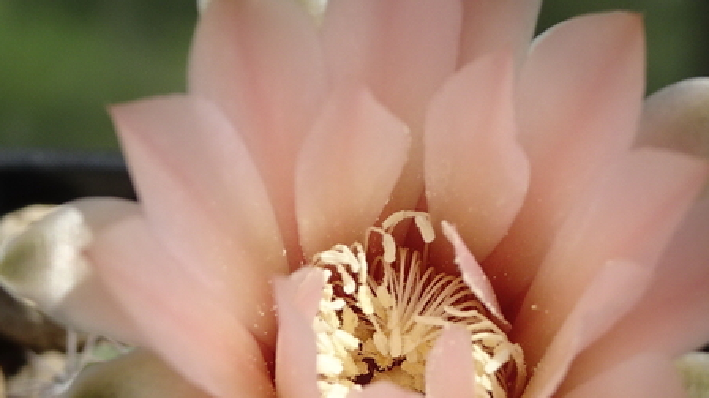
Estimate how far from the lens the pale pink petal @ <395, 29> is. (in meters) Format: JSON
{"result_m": 0.105}
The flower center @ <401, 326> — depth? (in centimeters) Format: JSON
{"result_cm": 12.1}
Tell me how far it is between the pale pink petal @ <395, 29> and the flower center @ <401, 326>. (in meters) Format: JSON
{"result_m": 0.024}
